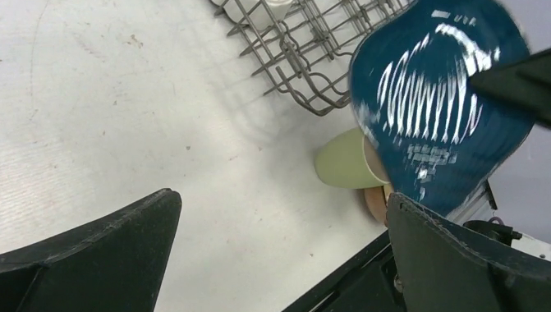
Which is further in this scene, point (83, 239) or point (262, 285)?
point (262, 285)

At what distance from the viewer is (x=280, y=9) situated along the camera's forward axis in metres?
0.460

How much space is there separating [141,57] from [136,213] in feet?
1.053

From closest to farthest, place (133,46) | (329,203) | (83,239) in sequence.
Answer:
1. (83,239)
2. (133,46)
3. (329,203)

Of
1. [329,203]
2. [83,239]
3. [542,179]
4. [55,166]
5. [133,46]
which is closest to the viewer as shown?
[83,239]

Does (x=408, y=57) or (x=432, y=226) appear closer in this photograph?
(x=432, y=226)

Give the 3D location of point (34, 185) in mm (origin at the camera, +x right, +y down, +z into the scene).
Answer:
(-209, 26, 318)

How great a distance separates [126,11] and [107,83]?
8.7cm

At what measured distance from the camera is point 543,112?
267mm

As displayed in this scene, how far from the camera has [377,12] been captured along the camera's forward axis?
0.648 m

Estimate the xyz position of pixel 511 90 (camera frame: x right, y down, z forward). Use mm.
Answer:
(188, -52, 271)

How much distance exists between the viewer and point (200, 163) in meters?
0.407

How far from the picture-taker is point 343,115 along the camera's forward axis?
555 millimetres

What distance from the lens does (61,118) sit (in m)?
0.339

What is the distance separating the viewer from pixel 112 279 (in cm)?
9.9

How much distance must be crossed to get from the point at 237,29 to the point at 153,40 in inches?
4.47

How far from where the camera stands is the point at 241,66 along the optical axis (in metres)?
0.462

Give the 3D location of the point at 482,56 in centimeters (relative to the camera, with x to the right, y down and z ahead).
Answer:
(16.9, -8.2, 28.1)

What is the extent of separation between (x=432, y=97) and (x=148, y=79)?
28.9 centimetres

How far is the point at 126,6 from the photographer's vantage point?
39.4 centimetres

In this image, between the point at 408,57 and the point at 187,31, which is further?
the point at 187,31

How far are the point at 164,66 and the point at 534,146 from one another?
2.310 feet
